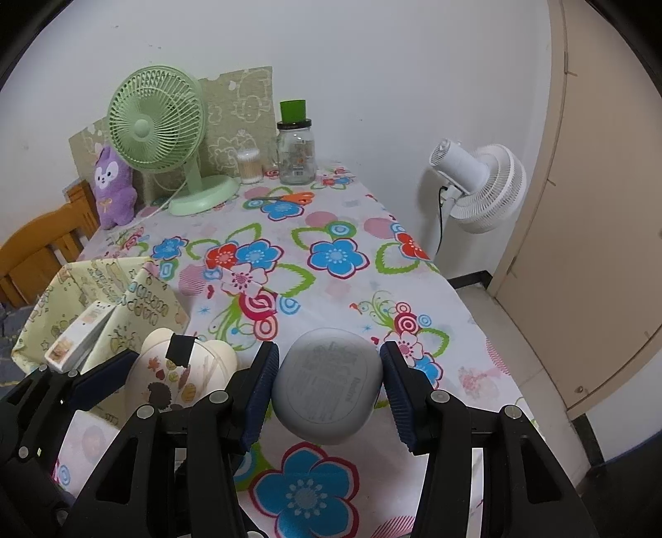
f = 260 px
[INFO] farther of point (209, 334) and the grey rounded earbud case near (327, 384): point (209, 334)
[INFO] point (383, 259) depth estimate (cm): 33.4
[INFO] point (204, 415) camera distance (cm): 6.5
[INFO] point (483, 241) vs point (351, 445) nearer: point (351, 445)
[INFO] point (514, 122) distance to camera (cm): 61.2
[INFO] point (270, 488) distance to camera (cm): 14.6
